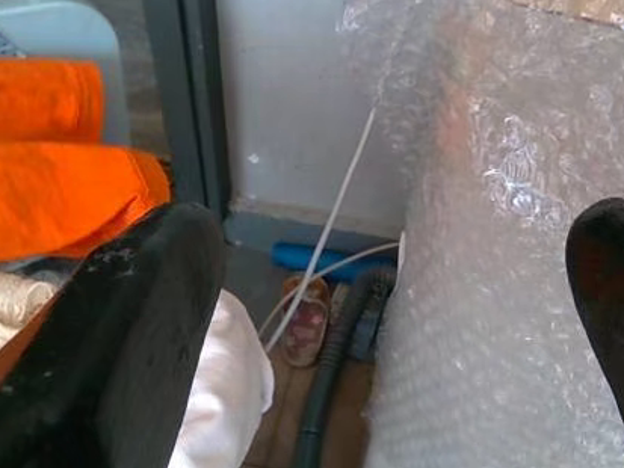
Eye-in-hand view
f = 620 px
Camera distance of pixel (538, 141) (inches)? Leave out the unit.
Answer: 7.1
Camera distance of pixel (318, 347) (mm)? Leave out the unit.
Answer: 912
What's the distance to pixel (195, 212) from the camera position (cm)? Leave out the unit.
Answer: 9.8
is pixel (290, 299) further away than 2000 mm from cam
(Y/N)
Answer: N
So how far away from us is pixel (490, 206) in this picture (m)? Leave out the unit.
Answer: 0.203
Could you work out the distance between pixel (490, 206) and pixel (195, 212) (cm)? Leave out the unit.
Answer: 13.1
